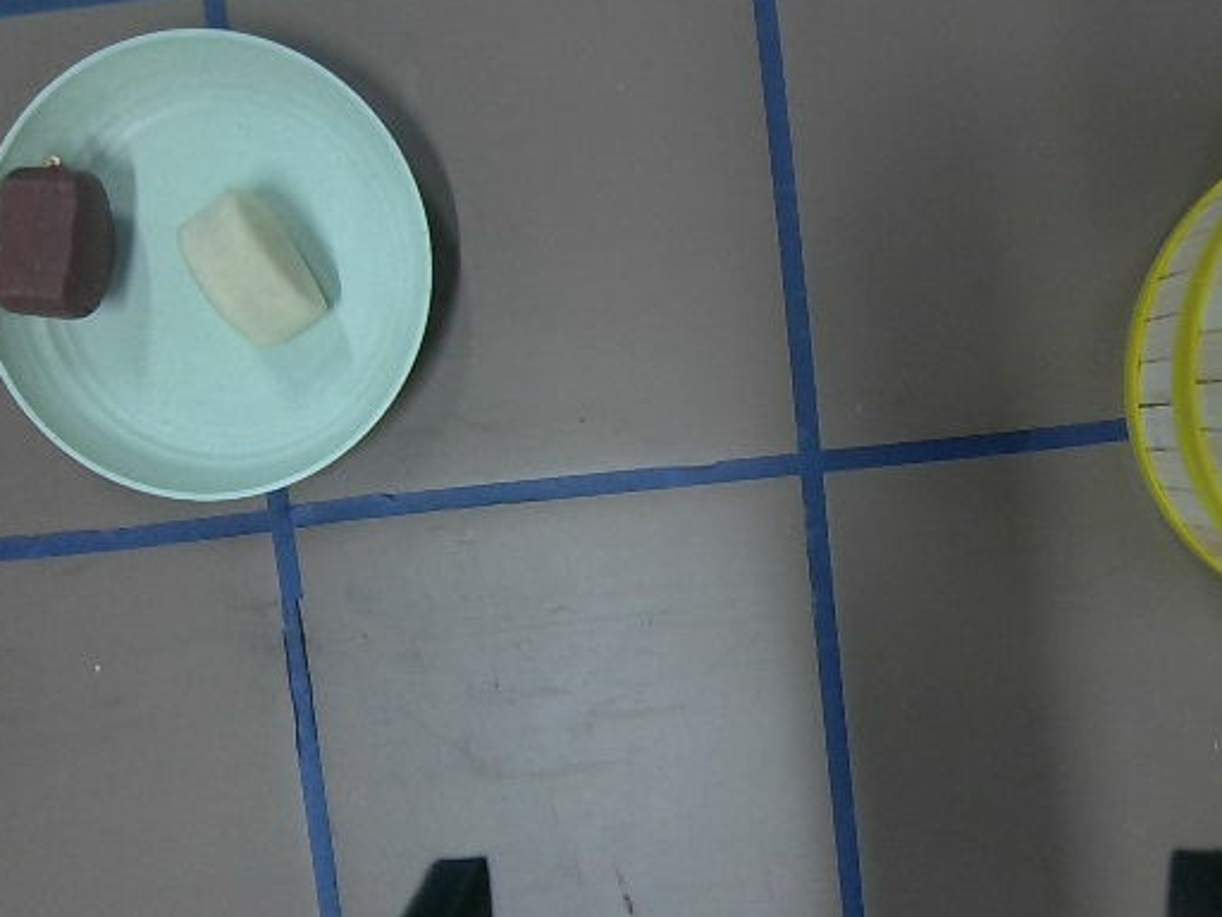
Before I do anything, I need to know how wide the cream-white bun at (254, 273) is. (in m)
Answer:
I'd say 0.041m.
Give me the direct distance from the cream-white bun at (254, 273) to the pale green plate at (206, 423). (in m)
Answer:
The distance is about 0.083m.
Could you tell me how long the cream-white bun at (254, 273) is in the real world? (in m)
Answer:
Looks like 0.062m.
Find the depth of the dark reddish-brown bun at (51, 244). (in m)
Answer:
Estimated at 0.452m.
